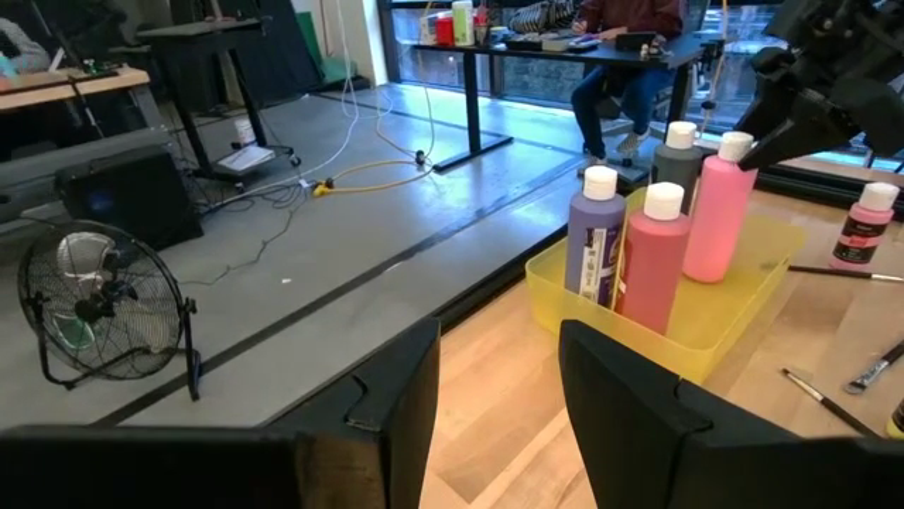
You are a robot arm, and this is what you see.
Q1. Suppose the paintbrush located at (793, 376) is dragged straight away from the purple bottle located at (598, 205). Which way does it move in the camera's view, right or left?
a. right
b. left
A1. a. right

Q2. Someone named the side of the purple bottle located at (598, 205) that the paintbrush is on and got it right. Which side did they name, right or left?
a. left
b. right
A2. b. right

